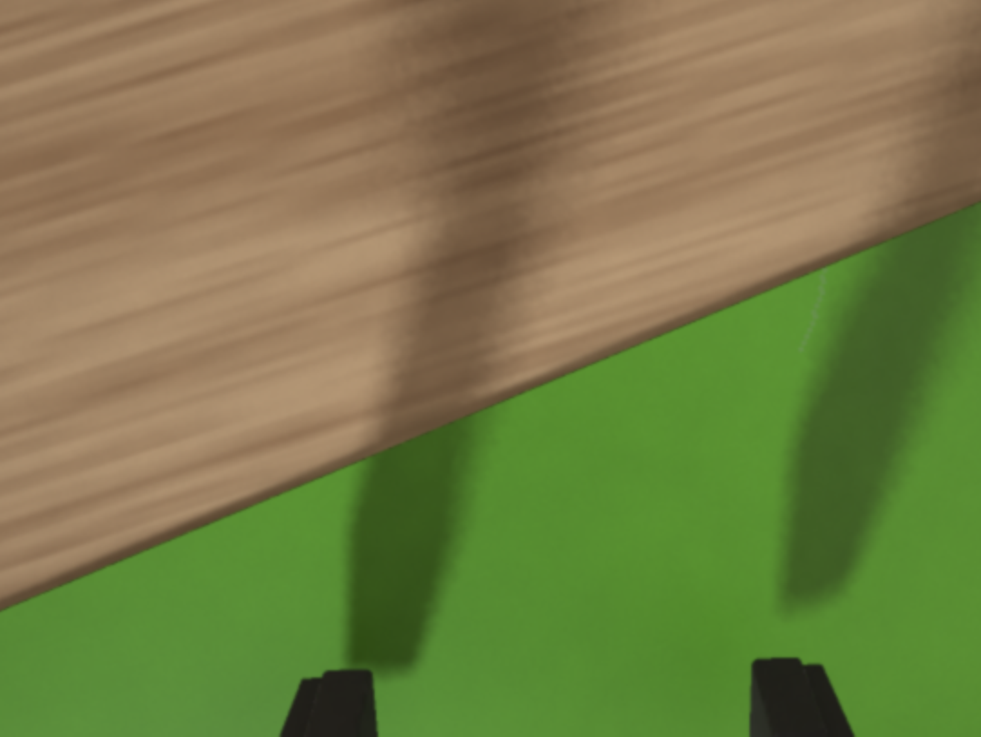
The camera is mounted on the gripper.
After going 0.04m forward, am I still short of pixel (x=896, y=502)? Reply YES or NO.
NO
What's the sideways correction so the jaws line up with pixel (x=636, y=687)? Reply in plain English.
It comes to 0.011m right.
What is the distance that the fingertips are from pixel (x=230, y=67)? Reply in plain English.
That's about 0.102m.
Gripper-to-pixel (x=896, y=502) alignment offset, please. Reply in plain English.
The move is 0.050m right and 0.024m up.
